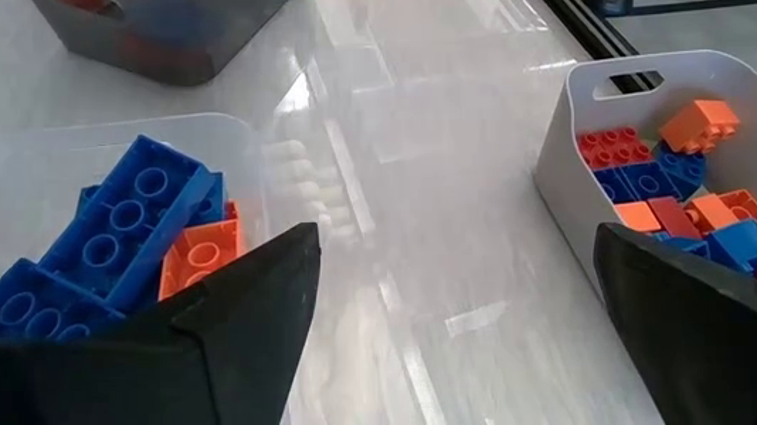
Q: If you push the orange block @ (703,125) sideways from its left side, as seen from the camera, does it move away from the gripper or toward the gripper?
A: away from the gripper
Q: In a left-right mirrored copy of the photo, which side of the red block @ (675,221) is the blue block @ (105,254) on, left or right?
A: right
Q: Were both items moved onto the same ray from the camera without changing their distances, which would be the occluder, the blue block @ (105,254) or the orange block @ (703,125)?
A: the blue block
Q: Along the camera's left-right direction, which way would the blue block @ (105,254) have to move to get farther from the red block @ (675,221): left or right?
A: left
Q: Which way should the orange block @ (703,125) slide to get farther from the centre of the photo, left or right?
A: right
Q: Which of the red block @ (675,221) or the blue block @ (105,254) could a straight wire from the camera reach using the shorter length?
A: the blue block
